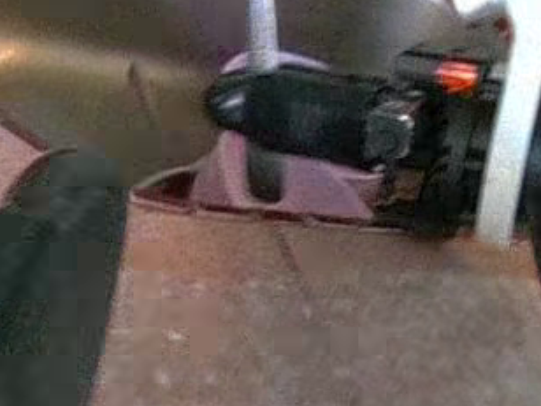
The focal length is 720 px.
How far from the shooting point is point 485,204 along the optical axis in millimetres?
213

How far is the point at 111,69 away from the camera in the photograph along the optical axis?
0.493 m

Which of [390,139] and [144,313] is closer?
[144,313]

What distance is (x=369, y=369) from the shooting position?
0.190 metres

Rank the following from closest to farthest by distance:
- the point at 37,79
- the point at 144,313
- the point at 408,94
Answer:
the point at 144,313 → the point at 408,94 → the point at 37,79

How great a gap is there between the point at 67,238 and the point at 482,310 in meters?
0.182

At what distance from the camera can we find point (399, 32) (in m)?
0.579

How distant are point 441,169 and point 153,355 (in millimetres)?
111

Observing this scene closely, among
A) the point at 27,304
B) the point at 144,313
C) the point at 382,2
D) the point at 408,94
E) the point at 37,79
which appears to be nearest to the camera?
the point at 27,304

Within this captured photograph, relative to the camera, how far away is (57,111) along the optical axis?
447 millimetres

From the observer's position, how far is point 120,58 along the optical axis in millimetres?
498

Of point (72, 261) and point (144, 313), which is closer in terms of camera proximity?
point (72, 261)

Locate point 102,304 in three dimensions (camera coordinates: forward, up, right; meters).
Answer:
(0.088, -0.013, -0.021)

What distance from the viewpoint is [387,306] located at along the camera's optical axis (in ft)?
0.698

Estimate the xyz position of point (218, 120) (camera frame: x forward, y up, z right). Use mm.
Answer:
(259, 30, -19)

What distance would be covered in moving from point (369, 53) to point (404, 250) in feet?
1.238

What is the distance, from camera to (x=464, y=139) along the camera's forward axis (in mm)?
221

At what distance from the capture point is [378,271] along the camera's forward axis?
225mm

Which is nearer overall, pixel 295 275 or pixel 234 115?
pixel 295 275

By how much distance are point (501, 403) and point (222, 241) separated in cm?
9.1

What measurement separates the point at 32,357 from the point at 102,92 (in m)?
0.432

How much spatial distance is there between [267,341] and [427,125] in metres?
0.090

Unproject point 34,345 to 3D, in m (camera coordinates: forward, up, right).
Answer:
(0.065, -0.013, -0.021)
